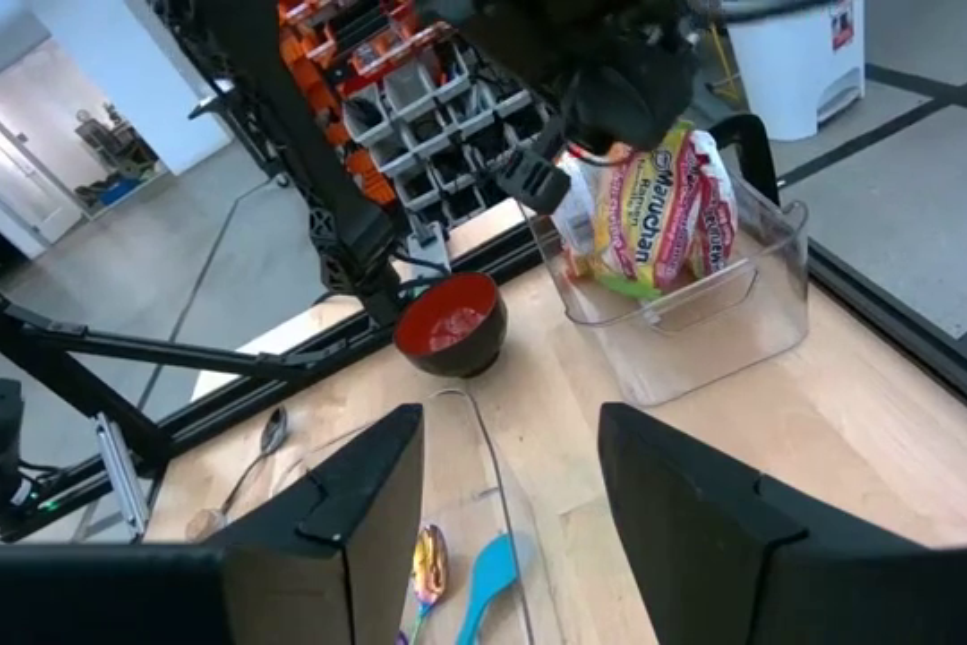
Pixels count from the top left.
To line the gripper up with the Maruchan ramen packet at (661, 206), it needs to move 6.1 inches to the right.
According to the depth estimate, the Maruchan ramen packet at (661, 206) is 18.3 inches from the camera.
